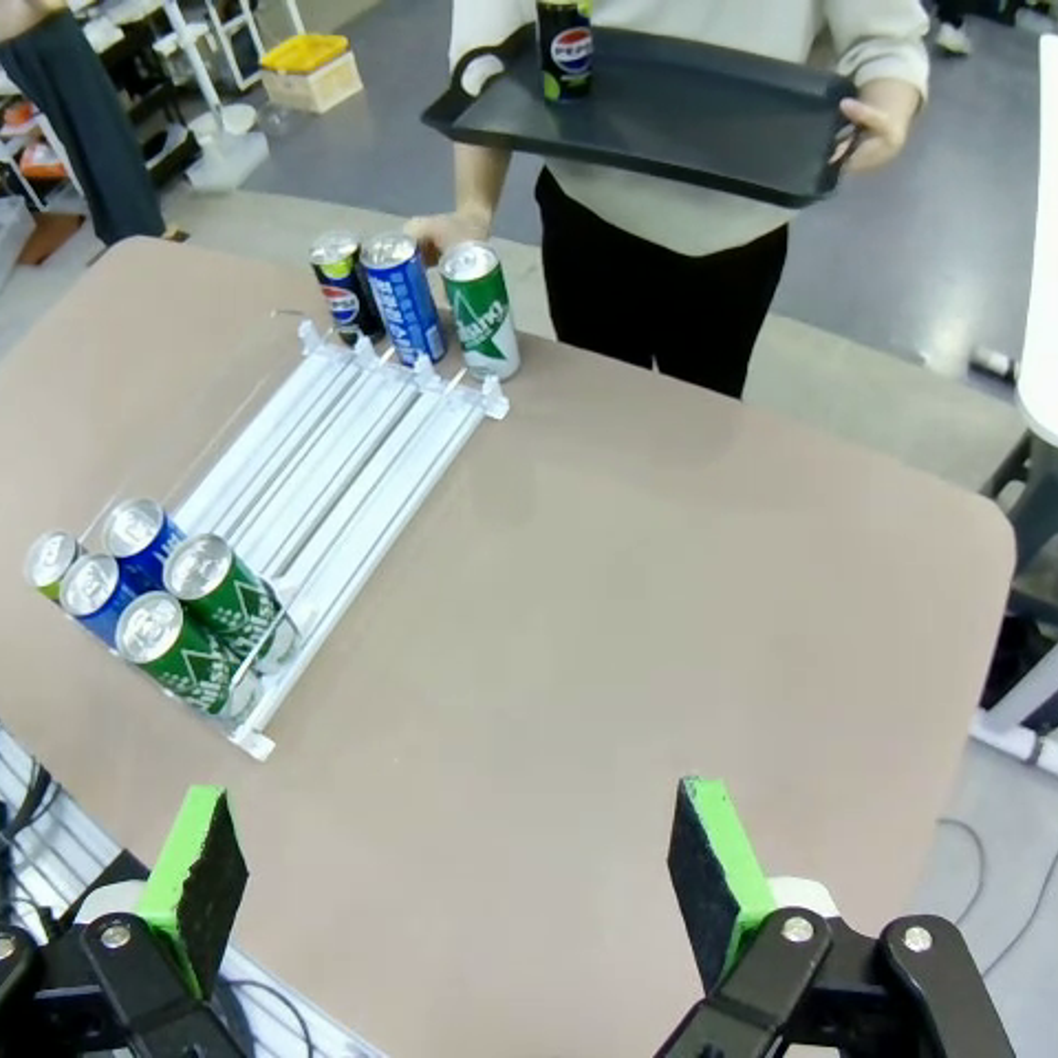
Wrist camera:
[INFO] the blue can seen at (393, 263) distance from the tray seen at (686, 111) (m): 0.286
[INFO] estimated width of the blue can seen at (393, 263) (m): 0.050
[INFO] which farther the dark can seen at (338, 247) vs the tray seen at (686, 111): dark can
